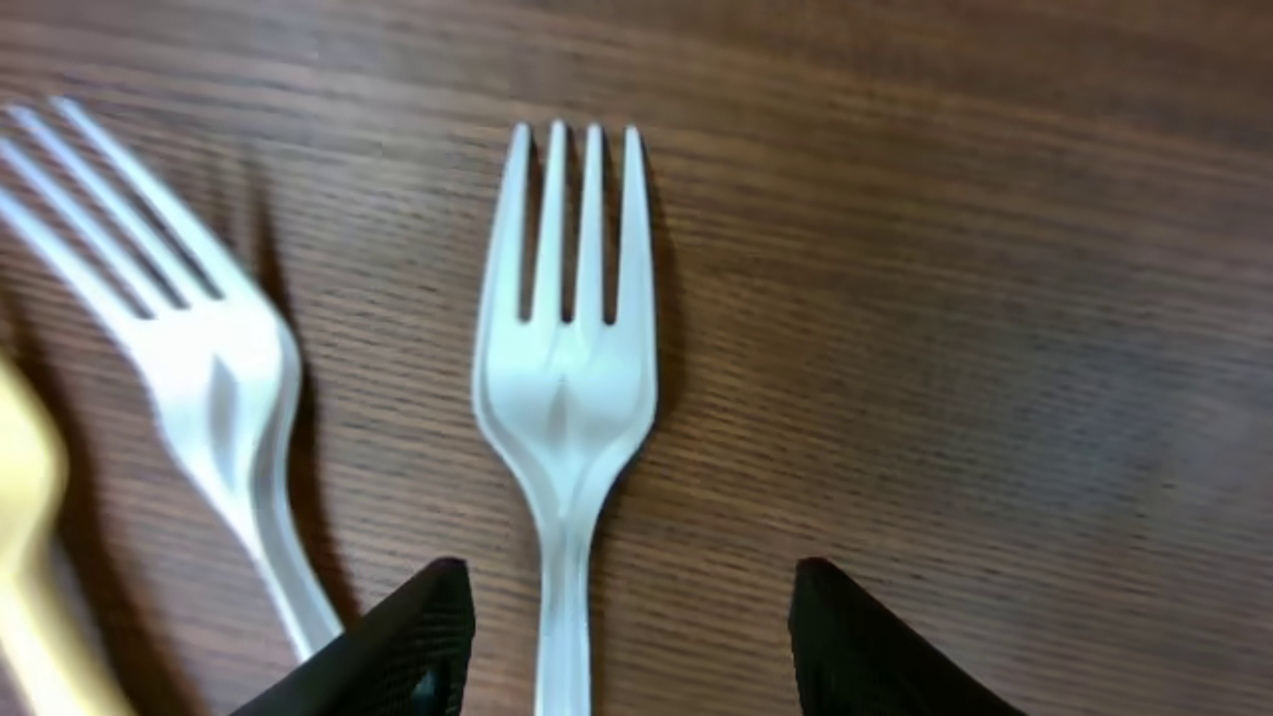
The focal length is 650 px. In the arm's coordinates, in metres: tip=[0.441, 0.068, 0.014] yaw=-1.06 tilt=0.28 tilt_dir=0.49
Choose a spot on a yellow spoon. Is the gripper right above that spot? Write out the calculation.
Yellow spoon: at (28, 466)
Going straight down, the gripper lands at: (631, 519)
Gap right in the image ≈ -0.103 m
Gap up in the image ≈ 0.012 m
Image right, in the arm's axes = (cos(yaw), sin(yaw)) = (cos(-1.06), sin(-1.06)) = (0.489, -0.872)
Image up, in the arm's axes = (-sin(yaw), cos(yaw)) = (0.872, 0.489)
Move = gap right × image right + gap up × image up = -0.103 × (0.489, -0.872) + 0.012 × (0.872, 0.489) = (-0.040, 0.096) m
Goal = tip + move = (0.441, 0.068) + (-0.040, 0.096) = (0.401, 0.164) m
Distance to move = √((-0.040)² + 0.096²) = 0.104 m
Lined up (within 0.02 m)? 0.104 ≥ 0.02, so no
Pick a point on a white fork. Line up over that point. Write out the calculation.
White fork: at (563, 374)
Going straight down, the gripper lands at: (631, 519)
Gap right in the image ≈ -0.010 m
Gap up in the image ≈ 0.031 m
Image right, in the arm's axes = (cos(yaw), sin(yaw)) = (cos(-1.06), sin(-1.06)) = (0.489, -0.872)
Image up, in the arm's axes = (-sin(yaw), cos(yaw)) = (0.872, 0.489)
Move = gap right × image right + gap up × image up = -0.010 × (0.489, -0.872) + 0.031 × (0.872, 0.489) = (0.022, 0.024) m
Goal = tip + move = (0.441, 0.068) + (0.022, 0.024) = (0.463, 0.092) m
Distance to move = √(0.022² + 0.024²) = 0.033 m
Lined up before moving (within 0.02 m)? 0.033 ≥ 0.02, so no
